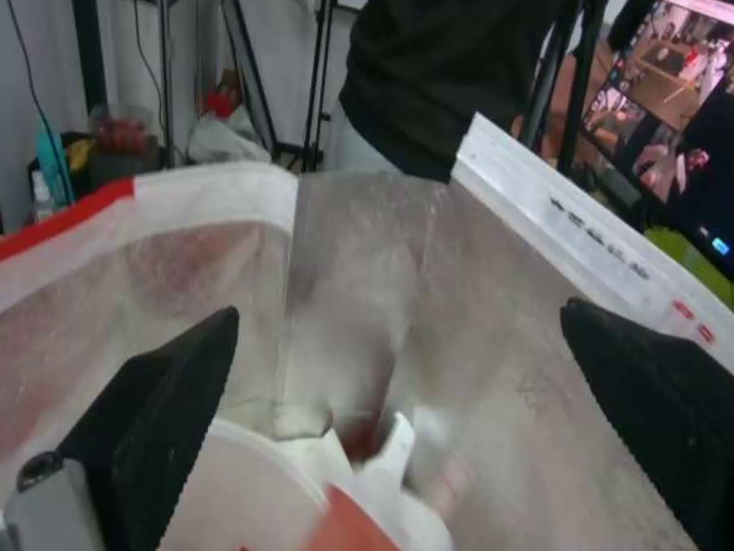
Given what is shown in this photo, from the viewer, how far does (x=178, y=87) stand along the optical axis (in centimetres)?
173.7

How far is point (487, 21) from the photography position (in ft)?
1.82

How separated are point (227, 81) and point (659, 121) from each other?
229.3cm

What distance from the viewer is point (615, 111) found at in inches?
48.10

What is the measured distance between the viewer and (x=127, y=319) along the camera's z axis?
0.731 feet

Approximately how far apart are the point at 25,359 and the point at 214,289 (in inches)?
3.94

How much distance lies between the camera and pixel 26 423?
0.640 ft

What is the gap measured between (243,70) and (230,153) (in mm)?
619

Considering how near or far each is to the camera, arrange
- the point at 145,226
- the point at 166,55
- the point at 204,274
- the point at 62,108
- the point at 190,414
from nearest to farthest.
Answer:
the point at 190,414 < the point at 145,226 < the point at 204,274 < the point at 62,108 < the point at 166,55

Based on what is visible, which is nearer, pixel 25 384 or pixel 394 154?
pixel 25 384

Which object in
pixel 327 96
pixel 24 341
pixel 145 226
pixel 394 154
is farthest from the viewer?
pixel 327 96

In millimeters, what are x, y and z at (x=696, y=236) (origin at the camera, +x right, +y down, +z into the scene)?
(814, -73, 976)

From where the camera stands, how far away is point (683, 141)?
1.03m

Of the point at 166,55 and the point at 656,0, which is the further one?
the point at 166,55

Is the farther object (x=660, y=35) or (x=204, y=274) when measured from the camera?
(x=660, y=35)

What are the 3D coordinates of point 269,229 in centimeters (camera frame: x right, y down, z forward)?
(-6.6, -2.3, 27.1)

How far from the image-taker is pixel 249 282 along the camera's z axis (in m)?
0.28

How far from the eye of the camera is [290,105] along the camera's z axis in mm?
2734

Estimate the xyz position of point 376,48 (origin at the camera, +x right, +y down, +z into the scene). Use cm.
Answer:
(1.4, -27.0, 63.4)

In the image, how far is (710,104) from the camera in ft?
3.22

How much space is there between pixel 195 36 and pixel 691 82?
199.0 cm

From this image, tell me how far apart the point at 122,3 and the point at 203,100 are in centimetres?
87.4

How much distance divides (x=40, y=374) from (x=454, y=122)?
563 millimetres
